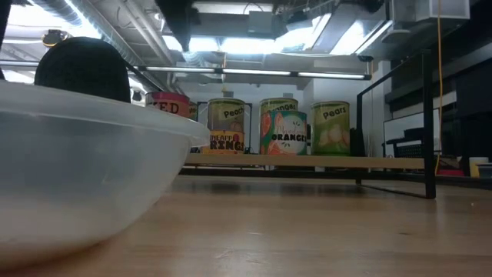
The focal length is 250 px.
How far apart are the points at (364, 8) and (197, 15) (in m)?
0.27
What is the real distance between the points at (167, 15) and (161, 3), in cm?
1.8
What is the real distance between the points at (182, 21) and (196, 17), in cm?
5.7
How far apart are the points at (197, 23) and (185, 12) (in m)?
0.11
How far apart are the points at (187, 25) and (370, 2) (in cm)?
28.6
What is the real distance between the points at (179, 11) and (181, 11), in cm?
0.4
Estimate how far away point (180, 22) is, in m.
0.39
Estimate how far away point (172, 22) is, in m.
0.39
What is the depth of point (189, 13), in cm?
42.2
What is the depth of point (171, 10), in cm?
38.7
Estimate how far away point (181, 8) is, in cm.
38.3
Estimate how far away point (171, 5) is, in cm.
38.6
